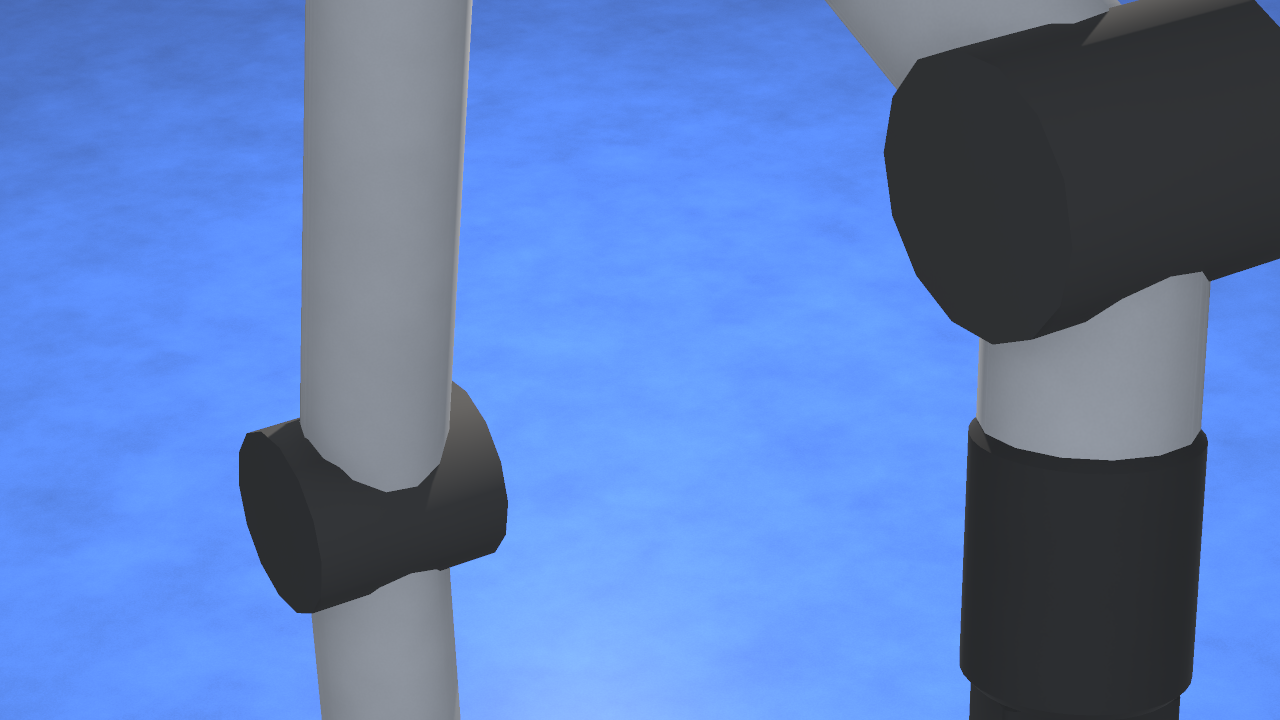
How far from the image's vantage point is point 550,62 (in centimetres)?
206.1

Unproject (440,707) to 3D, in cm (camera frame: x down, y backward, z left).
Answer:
(14.0, -114.5, 8.1)

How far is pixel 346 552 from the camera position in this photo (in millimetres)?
1077

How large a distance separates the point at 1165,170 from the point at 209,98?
4.640 feet

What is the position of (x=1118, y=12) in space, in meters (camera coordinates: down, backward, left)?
(-0.087, -0.706, -0.119)

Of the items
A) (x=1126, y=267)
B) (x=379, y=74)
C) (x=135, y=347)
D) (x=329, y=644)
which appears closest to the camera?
(x=1126, y=267)

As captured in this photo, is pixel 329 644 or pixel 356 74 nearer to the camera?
pixel 356 74

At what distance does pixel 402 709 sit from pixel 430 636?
33mm

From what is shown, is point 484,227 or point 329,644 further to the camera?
point 484,227

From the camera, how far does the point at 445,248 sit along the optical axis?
103.0 centimetres

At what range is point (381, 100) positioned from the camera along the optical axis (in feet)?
3.20

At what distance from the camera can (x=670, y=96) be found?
1.99 meters

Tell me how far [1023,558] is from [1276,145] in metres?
0.12

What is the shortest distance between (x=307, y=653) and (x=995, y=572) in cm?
68.1

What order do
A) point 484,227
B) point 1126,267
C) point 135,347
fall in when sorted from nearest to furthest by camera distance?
point 1126,267, point 135,347, point 484,227

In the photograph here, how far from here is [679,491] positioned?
1.49m

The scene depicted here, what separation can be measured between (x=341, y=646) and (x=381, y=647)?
0.056ft

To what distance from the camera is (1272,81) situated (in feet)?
2.29

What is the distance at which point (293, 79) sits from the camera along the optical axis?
6.714 feet

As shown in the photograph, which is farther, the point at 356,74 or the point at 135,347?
the point at 135,347

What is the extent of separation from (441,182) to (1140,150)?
0.39 meters

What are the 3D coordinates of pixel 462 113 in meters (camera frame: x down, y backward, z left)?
(-0.088, -1.006, 0.063)

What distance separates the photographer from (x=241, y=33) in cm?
213.7
